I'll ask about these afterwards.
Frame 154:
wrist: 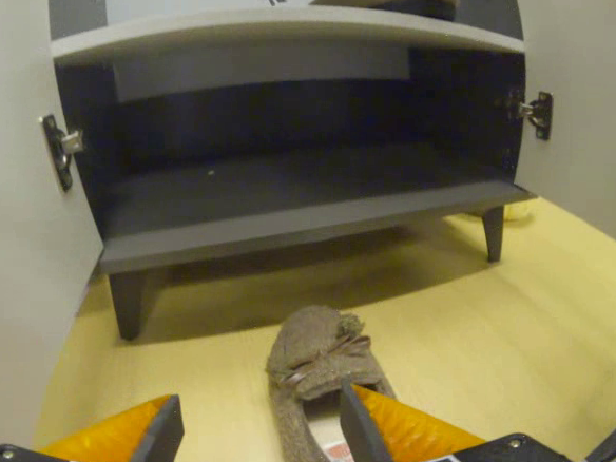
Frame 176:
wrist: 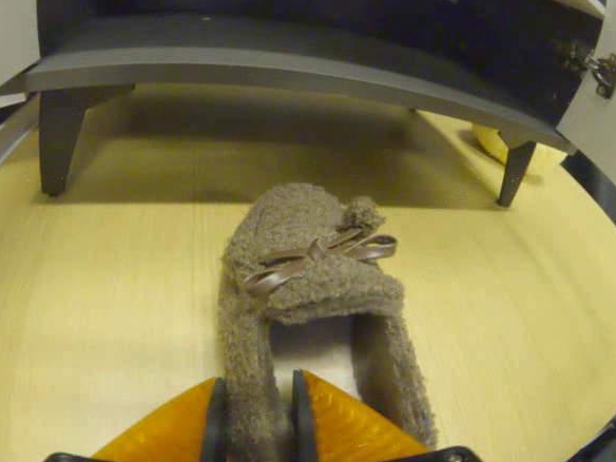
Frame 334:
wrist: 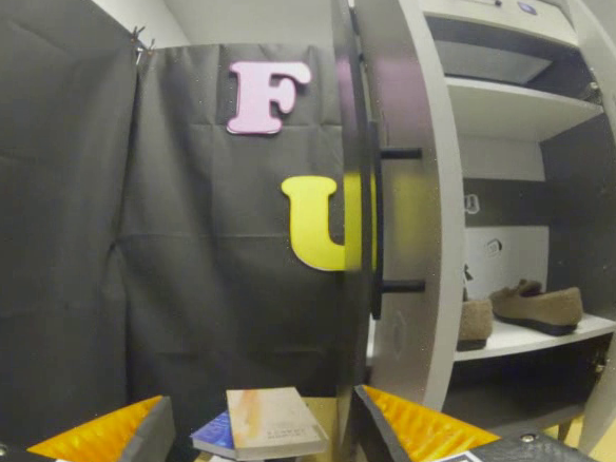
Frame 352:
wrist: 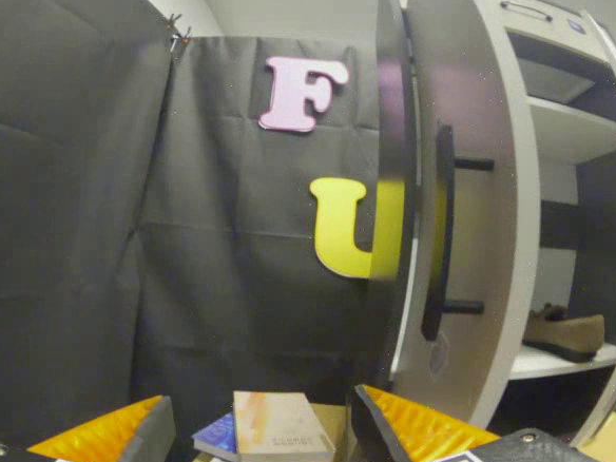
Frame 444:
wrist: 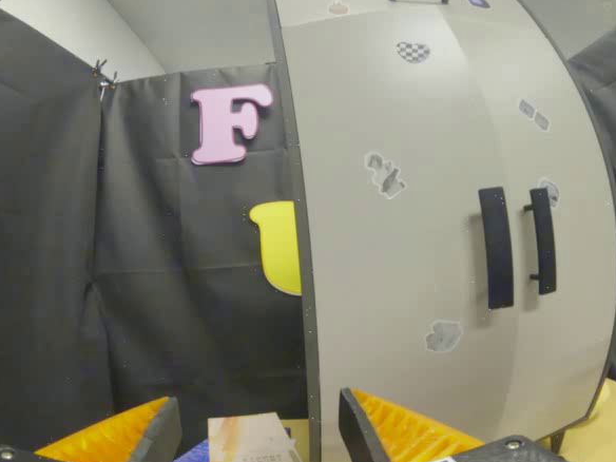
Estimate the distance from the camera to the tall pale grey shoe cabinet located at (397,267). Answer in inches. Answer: The depth is 16.8 inches.
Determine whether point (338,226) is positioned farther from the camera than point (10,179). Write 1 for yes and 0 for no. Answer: 0
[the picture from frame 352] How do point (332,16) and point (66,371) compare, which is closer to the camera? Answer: Should be point (66,371).
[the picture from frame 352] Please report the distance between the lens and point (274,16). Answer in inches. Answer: I'd estimate 90.4 inches.
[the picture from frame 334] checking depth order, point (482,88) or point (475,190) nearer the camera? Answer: Pretty sure it's point (482,88).
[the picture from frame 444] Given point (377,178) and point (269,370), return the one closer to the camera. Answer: Going with point (377,178).
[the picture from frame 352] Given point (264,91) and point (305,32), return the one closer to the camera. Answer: Point (264,91) is closer.
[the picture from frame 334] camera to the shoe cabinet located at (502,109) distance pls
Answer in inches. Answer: 21.6 inches or so.
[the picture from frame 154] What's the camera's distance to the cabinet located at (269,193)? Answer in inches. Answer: Roughly 13.7 inches from the viewpoint.
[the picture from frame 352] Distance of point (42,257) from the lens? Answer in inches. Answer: 22.6 inches or so.
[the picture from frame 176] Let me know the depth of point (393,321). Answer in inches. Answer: Around 6.2 inches.
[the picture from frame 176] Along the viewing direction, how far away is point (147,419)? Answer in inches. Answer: About 3.7 inches from the camera.
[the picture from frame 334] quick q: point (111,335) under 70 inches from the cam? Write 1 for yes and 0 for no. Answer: 1
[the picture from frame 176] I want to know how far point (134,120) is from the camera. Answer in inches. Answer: That's 12.4 inches.
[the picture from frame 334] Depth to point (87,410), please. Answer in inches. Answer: 24.4 inches.
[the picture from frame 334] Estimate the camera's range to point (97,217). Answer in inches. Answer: I'd estimate 31.9 inches.
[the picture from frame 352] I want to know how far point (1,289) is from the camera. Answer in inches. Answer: Roughly 18.1 inches.
